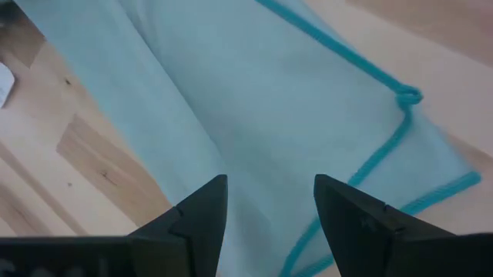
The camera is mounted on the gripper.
**you're the gripper. is the blue towel near (236, 92) less than 20 centimetres from your fingertips?**
Yes

